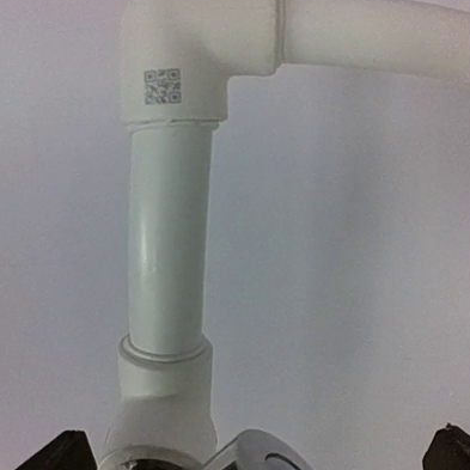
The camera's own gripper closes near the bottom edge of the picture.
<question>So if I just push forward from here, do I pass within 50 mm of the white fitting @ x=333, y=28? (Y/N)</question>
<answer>N</answer>
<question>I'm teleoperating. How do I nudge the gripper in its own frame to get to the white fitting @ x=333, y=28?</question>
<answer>right: 19 mm, up: 98 mm, forward: 62 mm</answer>
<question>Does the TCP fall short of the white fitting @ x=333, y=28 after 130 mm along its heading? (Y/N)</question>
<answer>N</answer>
